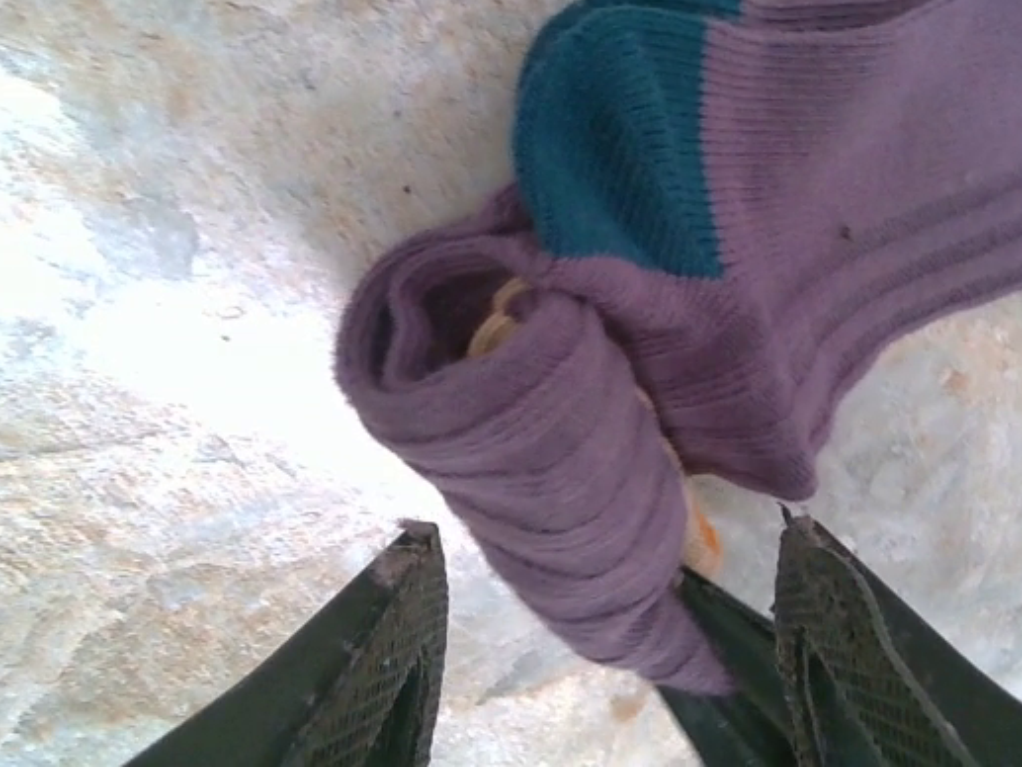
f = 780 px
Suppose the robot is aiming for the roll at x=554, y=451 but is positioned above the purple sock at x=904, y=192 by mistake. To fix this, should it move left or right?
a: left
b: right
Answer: a
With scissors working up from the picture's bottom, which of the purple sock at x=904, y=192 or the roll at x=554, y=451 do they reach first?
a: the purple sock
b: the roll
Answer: b
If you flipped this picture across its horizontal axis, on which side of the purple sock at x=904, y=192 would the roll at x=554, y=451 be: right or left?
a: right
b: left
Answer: b
